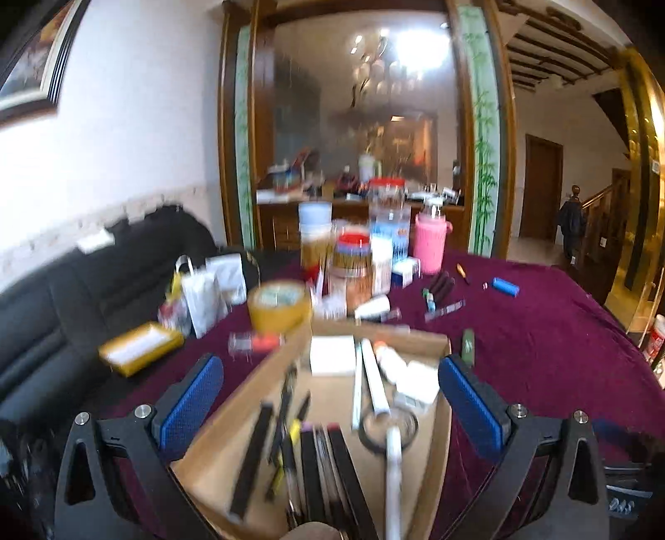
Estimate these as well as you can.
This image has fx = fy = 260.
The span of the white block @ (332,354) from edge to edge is 5.8 cm.
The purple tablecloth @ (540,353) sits 30.2 cm from the camera.
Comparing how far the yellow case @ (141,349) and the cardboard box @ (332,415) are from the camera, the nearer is the cardboard box.
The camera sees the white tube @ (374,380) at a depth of 26.0 cm.
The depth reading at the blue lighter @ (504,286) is 50.2 cm.
